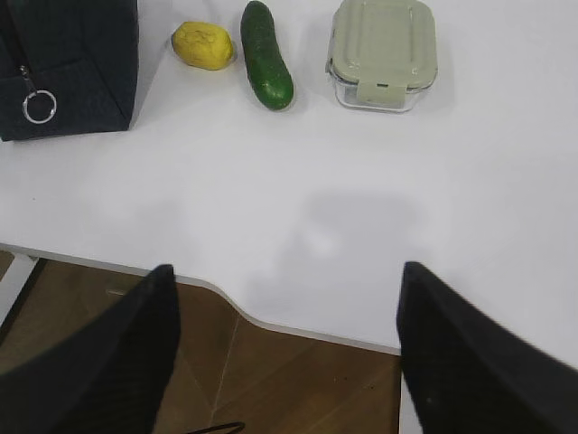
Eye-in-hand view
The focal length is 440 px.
Moving the lemon horizontally to reach the bag at (x=69, y=51): right or left?
A: right
B: left
Answer: B
If we drive the gripper forward 40 cm, do the fingertips stop short of the point where they'd be even with the bag at (x=69, y=51)?
A: Yes
B: No
Answer: B
Is a 28 cm forward movement of the gripper going to undershoot the lemon with the fingertips?
A: Yes
B: No
Answer: A
